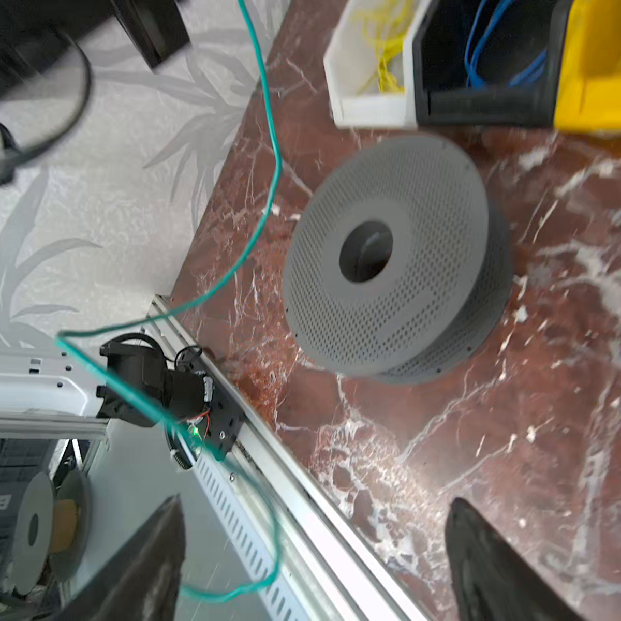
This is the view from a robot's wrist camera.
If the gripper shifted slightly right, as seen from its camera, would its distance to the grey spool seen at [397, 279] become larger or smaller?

smaller

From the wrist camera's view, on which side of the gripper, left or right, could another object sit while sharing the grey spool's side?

right

